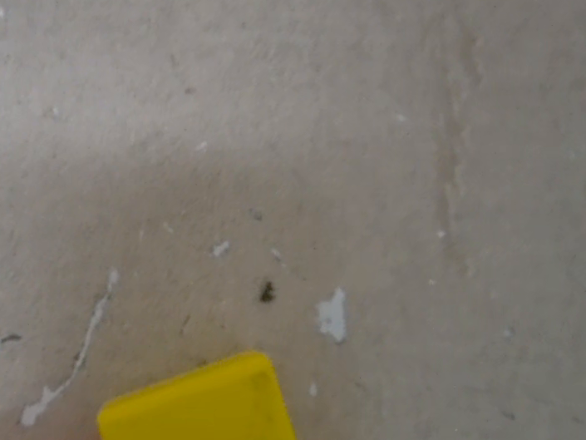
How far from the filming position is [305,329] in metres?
0.103

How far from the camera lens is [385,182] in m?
0.110

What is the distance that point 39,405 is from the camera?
9.0 centimetres

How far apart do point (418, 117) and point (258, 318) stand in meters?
0.045

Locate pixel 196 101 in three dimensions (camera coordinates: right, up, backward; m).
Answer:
(-0.018, 0.020, -0.104)

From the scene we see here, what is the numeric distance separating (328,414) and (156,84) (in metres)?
0.064

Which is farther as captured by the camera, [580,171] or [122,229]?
[580,171]

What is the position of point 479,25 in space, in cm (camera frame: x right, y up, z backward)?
(3.2, 3.3, -11.9)

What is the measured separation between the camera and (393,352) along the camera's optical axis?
106 millimetres

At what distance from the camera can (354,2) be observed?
0.114m

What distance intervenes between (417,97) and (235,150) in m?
0.035

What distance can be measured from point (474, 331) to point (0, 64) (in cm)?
9.7

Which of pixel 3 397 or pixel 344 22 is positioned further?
pixel 344 22

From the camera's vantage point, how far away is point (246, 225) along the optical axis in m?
0.103

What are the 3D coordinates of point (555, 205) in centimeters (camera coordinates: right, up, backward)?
(4.5, 0.2, -11.7)

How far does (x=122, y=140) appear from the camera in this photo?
100 millimetres

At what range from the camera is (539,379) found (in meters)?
0.111

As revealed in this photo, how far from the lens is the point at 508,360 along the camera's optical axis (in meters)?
0.111

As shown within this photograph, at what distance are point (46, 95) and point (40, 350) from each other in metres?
0.043

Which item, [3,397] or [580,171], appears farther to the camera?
[580,171]

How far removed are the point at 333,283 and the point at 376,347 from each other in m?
0.013
